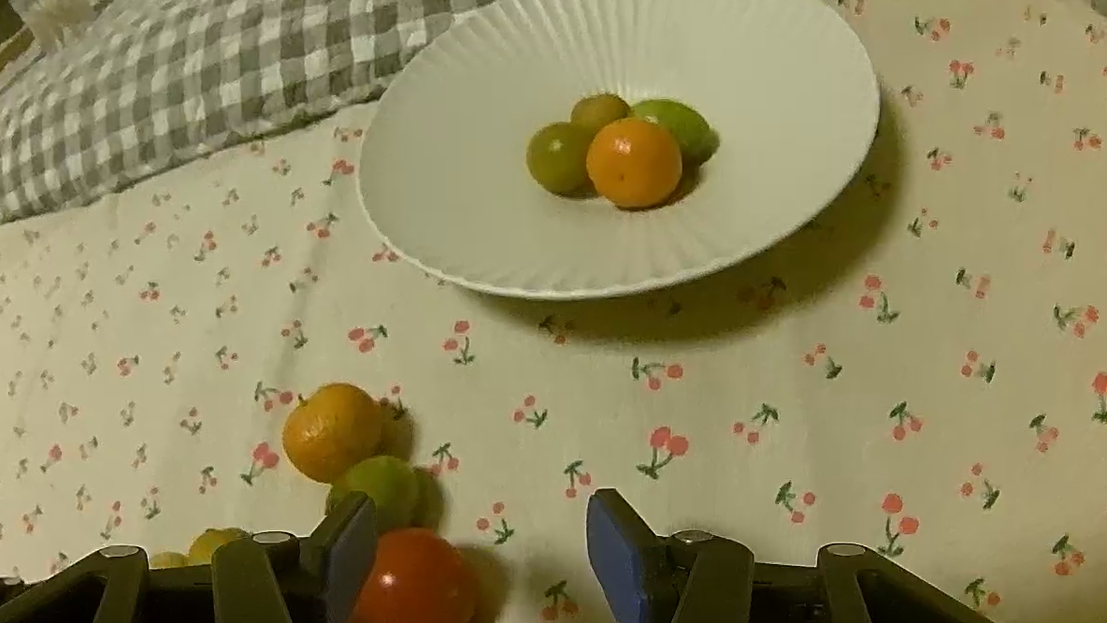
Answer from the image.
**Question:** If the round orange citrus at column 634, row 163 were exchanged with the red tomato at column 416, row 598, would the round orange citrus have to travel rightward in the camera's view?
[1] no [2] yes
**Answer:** 1

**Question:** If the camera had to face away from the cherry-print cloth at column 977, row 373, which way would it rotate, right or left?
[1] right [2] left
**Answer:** 2

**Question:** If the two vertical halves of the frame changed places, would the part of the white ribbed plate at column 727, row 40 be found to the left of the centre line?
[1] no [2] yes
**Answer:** 2

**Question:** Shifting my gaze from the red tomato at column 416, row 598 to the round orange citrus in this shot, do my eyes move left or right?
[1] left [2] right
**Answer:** 2

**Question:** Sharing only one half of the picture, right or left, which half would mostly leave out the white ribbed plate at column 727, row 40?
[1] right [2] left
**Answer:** 2

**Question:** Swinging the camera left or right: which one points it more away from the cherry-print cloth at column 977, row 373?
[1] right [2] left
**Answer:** 2

